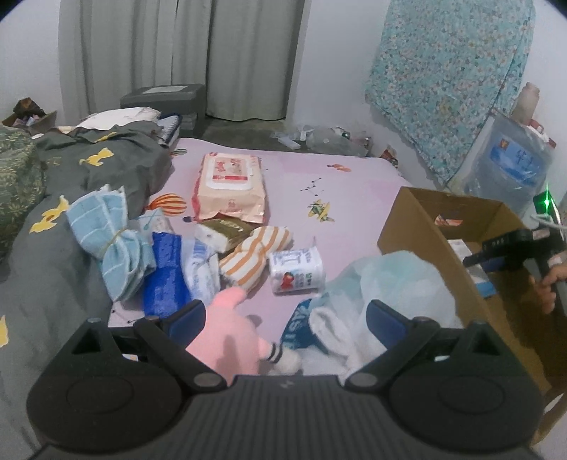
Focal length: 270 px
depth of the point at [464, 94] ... 90cm
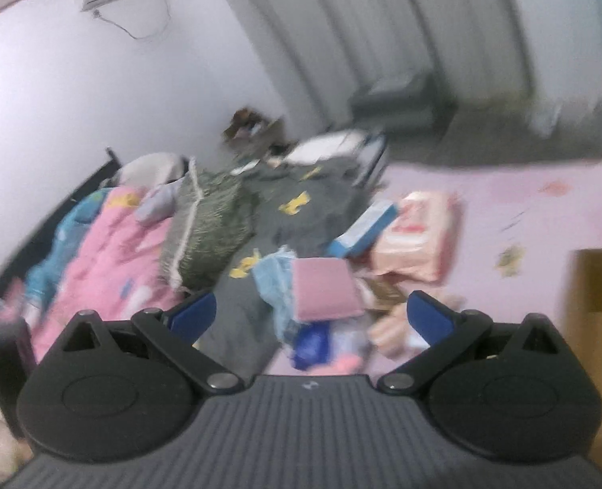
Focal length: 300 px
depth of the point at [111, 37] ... 184cm
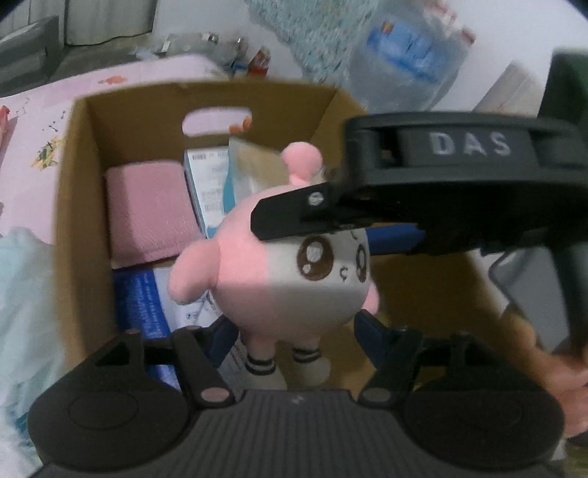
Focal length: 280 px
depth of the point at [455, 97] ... 57cm
